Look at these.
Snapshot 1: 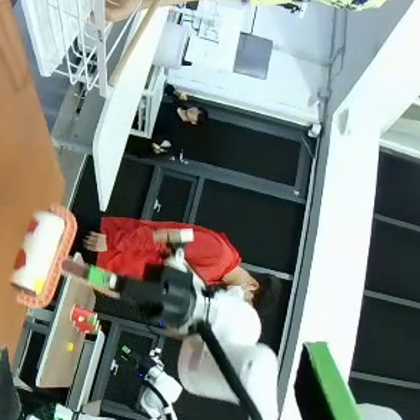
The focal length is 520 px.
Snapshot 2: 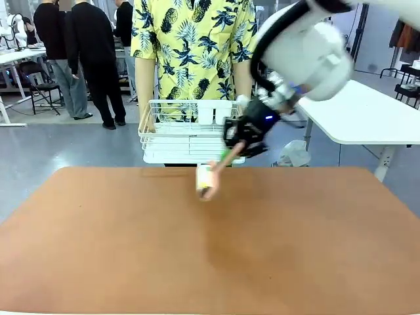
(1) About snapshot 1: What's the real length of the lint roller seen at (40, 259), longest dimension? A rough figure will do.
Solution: 140 millimetres.
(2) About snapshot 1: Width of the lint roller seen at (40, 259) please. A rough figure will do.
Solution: 60 millimetres.
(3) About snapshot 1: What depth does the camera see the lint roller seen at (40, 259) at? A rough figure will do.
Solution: 654 millimetres.
